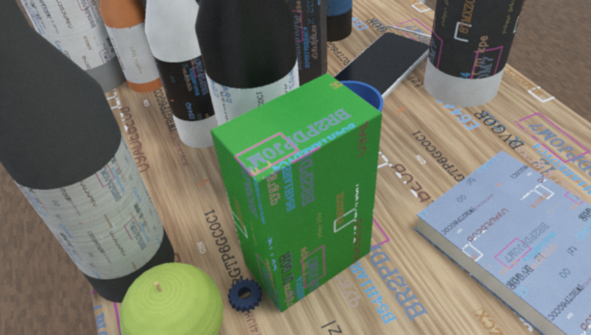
how far is the box at (302, 185) from the phone at (385, 62) in real life
I need it in inches. A rough figure will do. Format: JSON
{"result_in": 14}

Is the distance from the camera to the phone at (385, 62) greater than the distance to the box at (302, 185)? Format: JSON
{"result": true}

Estimate how far the spot at (97, 280) lies from the gear at (247, 301) in the physical scene. I need it in inches. A rough figure will do. Format: JSON
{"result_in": 5}

Which is the closer of the two, the spot at (144, 169) or the spot at (497, 257)? Format: JSON
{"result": "spot at (497, 257)"}

Looking at this photo, what's the depth of the gear at (247, 301)? I need it in inches. A rough figure will do. Format: JSON
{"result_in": 16}

Let me know whether the spot at (543, 187) is farther from the camera than 40 inches. Format: JSON
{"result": false}

the depth at the spot at (532, 246)? I need it in inches. A rough figure will do. Format: JSON
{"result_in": 16}

how far away is the spot at (97, 280) from the camera in this shot
I need it in inches. A rough figure will do. Format: JSON
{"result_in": 15}

